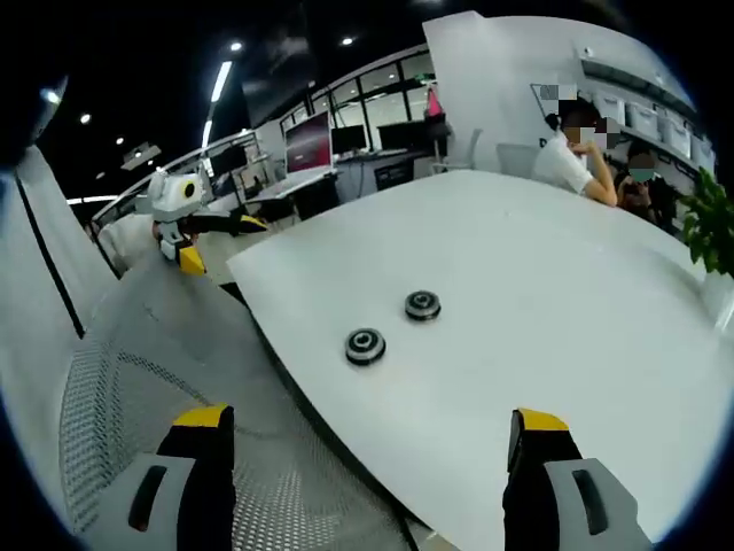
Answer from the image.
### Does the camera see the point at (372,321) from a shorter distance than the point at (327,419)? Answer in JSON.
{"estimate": false}

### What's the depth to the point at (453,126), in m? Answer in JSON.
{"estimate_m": 1.940}

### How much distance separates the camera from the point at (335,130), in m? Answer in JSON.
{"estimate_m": 2.299}

